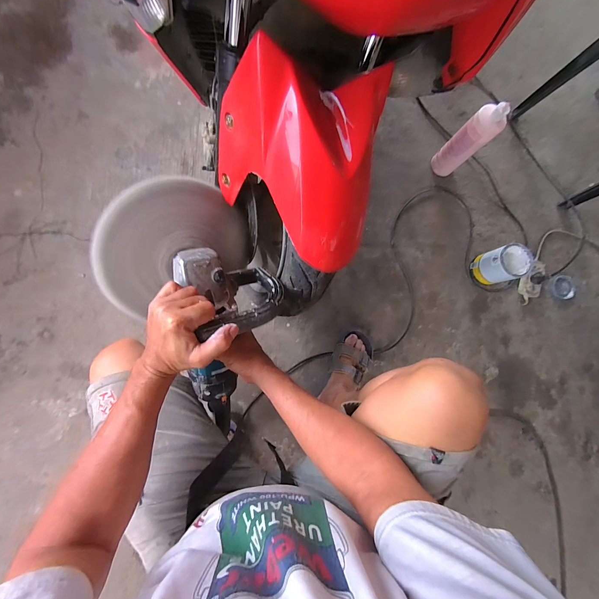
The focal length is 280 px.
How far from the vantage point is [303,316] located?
83.9 cm

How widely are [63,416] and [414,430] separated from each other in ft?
2.72

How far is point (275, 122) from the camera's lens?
358 millimetres

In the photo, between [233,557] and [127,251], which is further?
[127,251]

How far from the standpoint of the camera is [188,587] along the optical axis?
0.24 m

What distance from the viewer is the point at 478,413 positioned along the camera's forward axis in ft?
1.15

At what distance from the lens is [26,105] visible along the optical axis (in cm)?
80.4

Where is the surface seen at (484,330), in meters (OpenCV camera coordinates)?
(0.575, 0.096, 0.884)

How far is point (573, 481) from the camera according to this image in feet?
2.82

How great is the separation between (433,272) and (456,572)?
2.592 feet

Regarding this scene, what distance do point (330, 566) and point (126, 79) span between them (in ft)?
3.93

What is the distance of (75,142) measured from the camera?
79.9cm

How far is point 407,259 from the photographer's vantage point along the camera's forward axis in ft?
2.77

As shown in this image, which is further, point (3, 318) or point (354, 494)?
point (3, 318)

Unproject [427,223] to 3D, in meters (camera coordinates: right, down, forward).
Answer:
(0.406, -0.241, 0.903)

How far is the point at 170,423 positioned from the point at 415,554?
0.40 m

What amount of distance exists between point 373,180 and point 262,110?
2.094 ft

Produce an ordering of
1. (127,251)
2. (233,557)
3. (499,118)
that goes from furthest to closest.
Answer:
(499,118)
(127,251)
(233,557)

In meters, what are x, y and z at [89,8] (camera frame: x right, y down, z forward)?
(-0.626, -0.869, 0.852)

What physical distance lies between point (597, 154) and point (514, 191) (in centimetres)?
34.1

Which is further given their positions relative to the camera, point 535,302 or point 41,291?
point 535,302

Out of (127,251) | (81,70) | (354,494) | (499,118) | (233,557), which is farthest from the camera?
(81,70)

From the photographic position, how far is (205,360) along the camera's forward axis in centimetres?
36.4
